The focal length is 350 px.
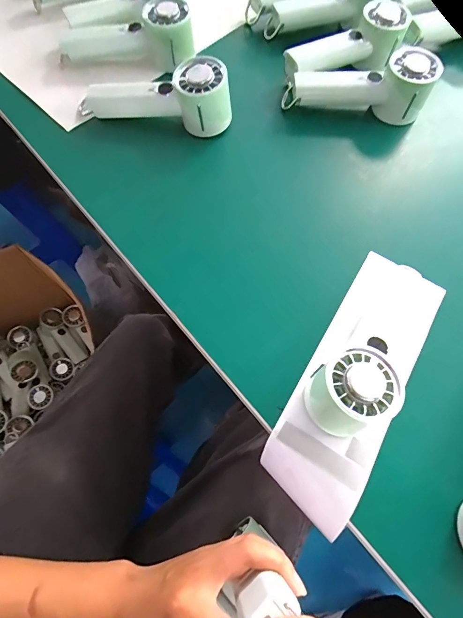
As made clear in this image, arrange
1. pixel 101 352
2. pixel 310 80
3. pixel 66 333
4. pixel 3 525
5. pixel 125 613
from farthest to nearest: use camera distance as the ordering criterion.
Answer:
1. pixel 66 333
2. pixel 101 352
3. pixel 310 80
4. pixel 3 525
5. pixel 125 613

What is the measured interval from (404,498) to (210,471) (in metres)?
0.21

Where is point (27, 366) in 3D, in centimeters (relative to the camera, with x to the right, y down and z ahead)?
(-49.6, 14.1, 85.8)

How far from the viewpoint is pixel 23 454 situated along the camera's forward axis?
0.45 meters

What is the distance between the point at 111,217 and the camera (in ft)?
1.86

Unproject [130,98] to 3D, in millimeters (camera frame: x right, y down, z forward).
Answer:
(-122, -253, 422)

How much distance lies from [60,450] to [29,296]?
536 mm

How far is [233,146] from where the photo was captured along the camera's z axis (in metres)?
0.49

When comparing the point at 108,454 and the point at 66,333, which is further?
the point at 66,333

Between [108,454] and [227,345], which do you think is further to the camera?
[227,345]

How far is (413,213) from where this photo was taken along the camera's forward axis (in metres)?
0.52

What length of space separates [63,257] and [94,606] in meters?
1.01

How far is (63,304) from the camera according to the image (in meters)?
0.97

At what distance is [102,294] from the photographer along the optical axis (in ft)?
3.40

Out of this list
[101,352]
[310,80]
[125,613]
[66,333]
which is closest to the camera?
[125,613]

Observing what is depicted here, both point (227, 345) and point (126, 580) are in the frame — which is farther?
point (227, 345)

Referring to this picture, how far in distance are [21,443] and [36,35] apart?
1.840ft

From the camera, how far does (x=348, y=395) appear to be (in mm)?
280

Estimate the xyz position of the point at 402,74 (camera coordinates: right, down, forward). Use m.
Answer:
(0.210, -0.288, 0.433)

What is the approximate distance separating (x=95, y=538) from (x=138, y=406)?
16.3 cm

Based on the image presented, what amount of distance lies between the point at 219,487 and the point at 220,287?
1.346ft

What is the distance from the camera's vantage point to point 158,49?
487 mm

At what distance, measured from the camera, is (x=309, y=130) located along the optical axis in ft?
1.63
